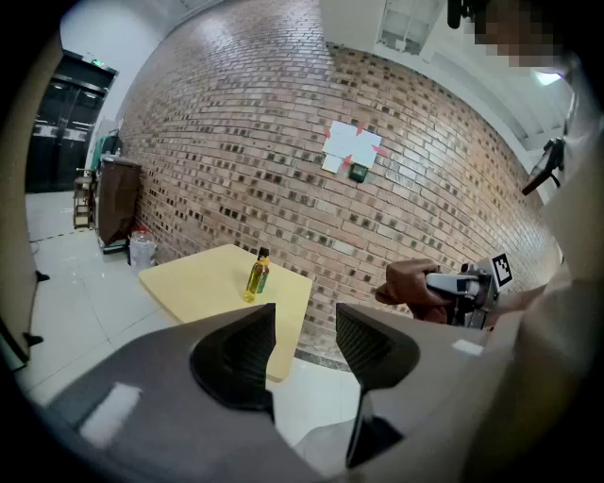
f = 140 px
<question>Tell me the distance between the point at (187,144) and the bottle at (256,276). A rough figure will do.</question>
<answer>~1288 millimeters</answer>
<question>Next: the bottle at (256,276) or the point at (259,308), which is closer to the camera?</question>
<answer>The point at (259,308)</answer>
<question>Is it the point at (326,221) or the point at (212,227) that's farther from the camera?</question>
<answer>The point at (212,227)</answer>
